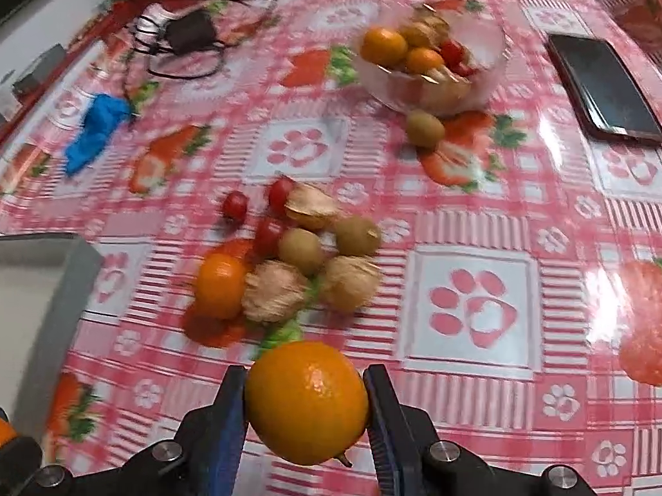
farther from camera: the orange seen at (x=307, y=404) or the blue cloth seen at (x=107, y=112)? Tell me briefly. Looks like the blue cloth.
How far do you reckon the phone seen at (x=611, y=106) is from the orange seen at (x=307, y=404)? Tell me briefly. About 32cm.
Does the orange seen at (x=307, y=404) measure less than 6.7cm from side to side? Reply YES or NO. YES
